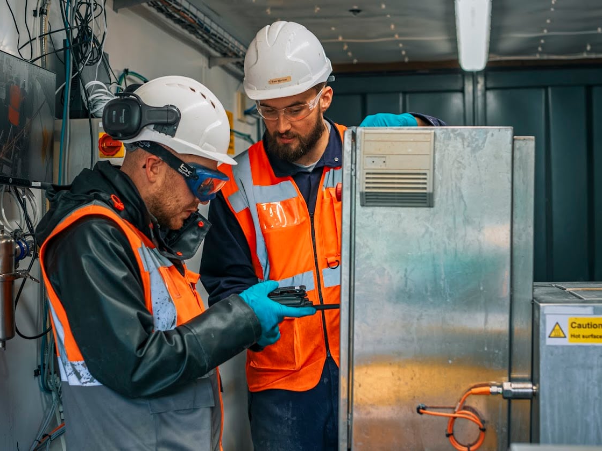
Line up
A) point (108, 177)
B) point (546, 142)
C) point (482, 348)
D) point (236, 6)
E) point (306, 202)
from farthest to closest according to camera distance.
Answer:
point (546, 142) → point (236, 6) → point (306, 202) → point (108, 177) → point (482, 348)

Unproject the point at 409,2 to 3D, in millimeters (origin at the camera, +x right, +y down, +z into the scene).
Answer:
(581, -1197, 3586)

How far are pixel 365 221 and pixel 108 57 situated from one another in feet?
6.47

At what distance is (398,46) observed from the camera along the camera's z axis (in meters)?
4.46

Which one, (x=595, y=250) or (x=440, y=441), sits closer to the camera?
(x=440, y=441)

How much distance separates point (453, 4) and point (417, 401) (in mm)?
2729

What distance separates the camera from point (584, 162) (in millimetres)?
4711

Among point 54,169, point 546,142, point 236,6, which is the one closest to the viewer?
point 54,169

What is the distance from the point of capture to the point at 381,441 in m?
1.42

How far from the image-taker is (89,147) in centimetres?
266

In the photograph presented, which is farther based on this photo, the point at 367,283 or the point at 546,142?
the point at 546,142

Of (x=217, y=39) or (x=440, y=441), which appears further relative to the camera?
(x=217, y=39)

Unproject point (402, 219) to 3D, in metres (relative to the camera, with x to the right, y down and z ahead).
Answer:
(0.21, -0.01, 1.40)

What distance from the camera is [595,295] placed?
53.8 inches

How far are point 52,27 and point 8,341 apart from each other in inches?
48.3

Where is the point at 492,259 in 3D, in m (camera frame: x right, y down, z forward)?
(0.39, 0.07, 1.37)

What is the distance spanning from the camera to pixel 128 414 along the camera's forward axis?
1539 mm

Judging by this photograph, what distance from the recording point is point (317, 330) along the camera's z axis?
204 cm

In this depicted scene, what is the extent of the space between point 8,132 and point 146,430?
46.5 inches

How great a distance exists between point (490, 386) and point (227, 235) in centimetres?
100

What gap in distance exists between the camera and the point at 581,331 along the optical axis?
1.29 m

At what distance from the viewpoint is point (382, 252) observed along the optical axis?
140 cm

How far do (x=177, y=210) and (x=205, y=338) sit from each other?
1.30 feet
